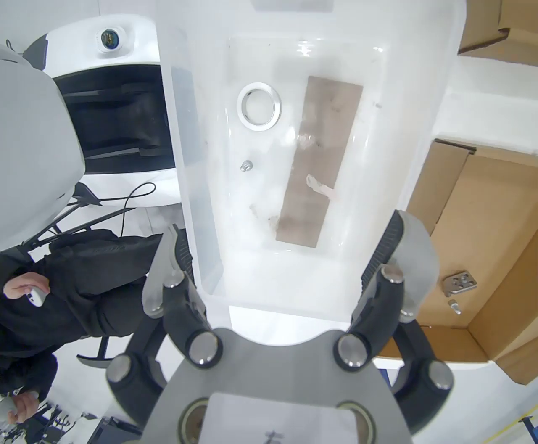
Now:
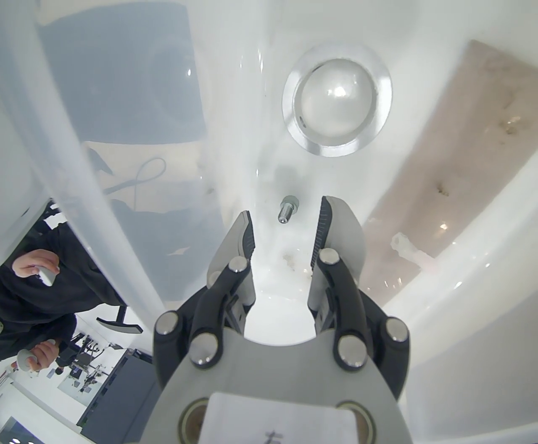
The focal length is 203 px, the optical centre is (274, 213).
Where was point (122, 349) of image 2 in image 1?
[97, 418]
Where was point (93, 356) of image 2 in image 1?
[63, 431]
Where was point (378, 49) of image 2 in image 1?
[272, 83]
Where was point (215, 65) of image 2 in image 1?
[204, 94]
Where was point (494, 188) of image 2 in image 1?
[343, 139]
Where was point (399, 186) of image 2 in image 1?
[299, 145]
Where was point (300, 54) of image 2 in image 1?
[241, 88]
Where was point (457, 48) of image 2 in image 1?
[302, 79]
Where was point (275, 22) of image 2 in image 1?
[230, 75]
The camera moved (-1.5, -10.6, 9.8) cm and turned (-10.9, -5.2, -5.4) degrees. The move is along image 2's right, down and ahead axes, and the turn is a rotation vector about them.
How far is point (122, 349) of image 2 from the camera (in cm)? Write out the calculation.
Same point in image 1: (97, 418)
Lens distortion: too large to triangulate
Depth by eye ≈ 427.2 cm
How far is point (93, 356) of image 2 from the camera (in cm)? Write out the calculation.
Same point in image 1: (63, 431)
Lens distortion: too large to triangulate
Depth by eye ≈ 415.6 cm
